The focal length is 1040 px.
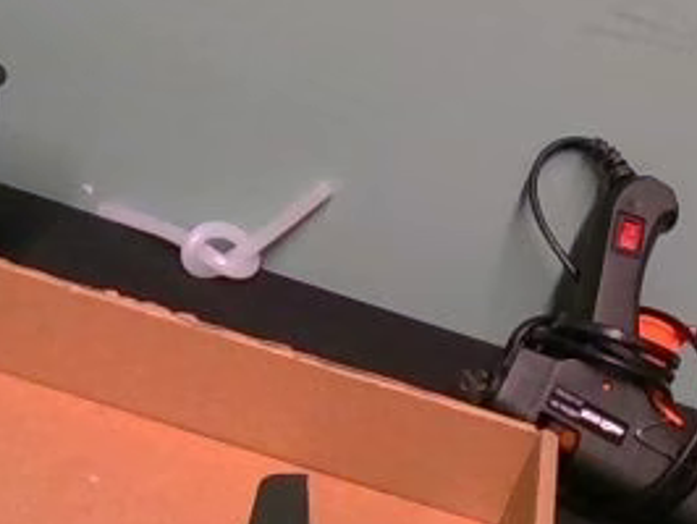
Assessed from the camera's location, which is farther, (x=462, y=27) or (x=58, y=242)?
(x=58, y=242)

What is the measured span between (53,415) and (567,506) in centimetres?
16.6

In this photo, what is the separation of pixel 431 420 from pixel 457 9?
0.480ft

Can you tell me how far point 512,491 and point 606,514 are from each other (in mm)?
42

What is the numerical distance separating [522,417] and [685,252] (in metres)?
0.101

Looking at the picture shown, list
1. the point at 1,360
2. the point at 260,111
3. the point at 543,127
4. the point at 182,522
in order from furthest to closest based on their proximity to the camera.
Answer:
the point at 260,111, the point at 543,127, the point at 1,360, the point at 182,522

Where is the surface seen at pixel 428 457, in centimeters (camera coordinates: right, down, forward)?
(2.5, 6.0, 32.2)

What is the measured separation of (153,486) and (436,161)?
156 mm

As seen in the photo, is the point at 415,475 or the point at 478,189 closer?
the point at 415,475

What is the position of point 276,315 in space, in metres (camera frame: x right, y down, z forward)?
(-0.027, 0.020, 0.408)

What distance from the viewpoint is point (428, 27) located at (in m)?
0.369

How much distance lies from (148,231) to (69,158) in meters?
0.045

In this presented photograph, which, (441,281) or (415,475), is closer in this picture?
(415,475)

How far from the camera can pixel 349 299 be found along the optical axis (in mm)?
430

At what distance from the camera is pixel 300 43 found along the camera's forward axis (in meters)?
0.387

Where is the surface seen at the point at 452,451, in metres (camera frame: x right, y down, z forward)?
(0.032, 0.058, 0.320)

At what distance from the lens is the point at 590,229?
382 millimetres

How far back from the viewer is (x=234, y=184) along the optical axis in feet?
1.388

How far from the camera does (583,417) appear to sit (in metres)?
0.329

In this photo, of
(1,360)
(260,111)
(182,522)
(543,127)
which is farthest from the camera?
(260,111)

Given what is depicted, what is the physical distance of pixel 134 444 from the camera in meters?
0.331

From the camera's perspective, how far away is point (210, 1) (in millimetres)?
392

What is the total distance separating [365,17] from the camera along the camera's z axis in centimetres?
37.5
